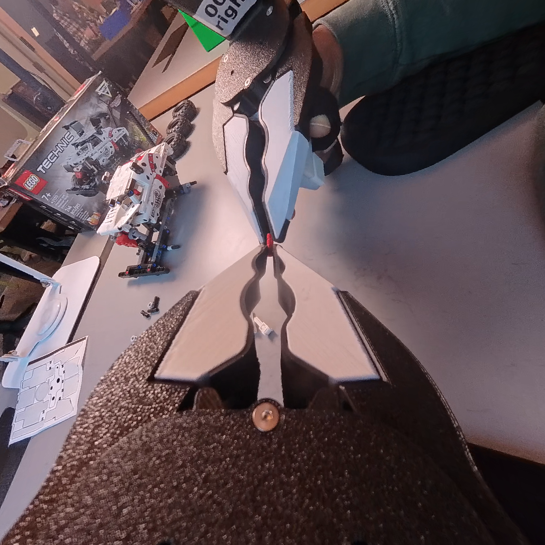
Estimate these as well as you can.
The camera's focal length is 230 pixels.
- What's the distance between the sticker sheet at (47,389) and the set box at (70,153) (cm)?
= 40.2
- What's the distance between point (222,255) and the half-built truck at (138,188) (cm)?
= 15.2
- What's the distance between point (19,15) and point (421,79) (cm)?
= 535.5
- What's the distance between point (139,20) and point (408,292) (cm)?
= 387.5
- What's the distance between point (415,34) and point (56,6) (cm)?
= 408.2
- How far into the scene is the set box at (70,153), counting from the camera (cm)?
= 42.3
- Is it the case that point (421,79) lies farther from the camera than point (415,34)?
= Yes.
